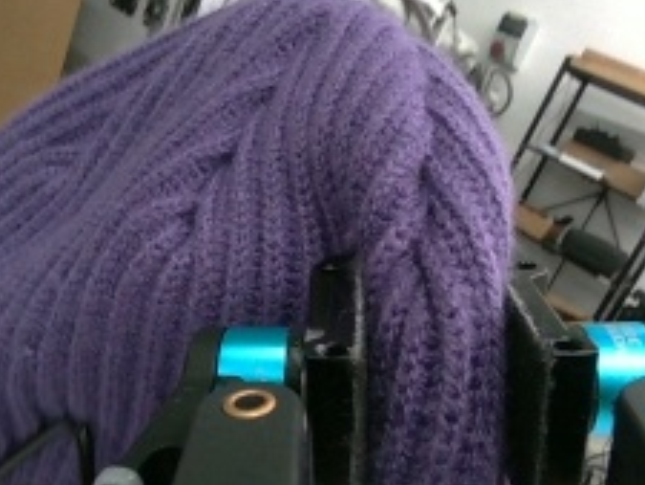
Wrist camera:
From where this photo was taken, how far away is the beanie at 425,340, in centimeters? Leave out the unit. 8.8
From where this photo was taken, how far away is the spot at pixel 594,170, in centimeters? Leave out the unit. 283.8
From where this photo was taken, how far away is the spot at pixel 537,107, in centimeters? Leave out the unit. 317.4
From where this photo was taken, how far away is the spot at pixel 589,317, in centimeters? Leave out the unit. 293.4
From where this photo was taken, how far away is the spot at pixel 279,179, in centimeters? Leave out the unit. 12.6
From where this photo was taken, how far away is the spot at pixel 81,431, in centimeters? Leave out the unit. 13.5
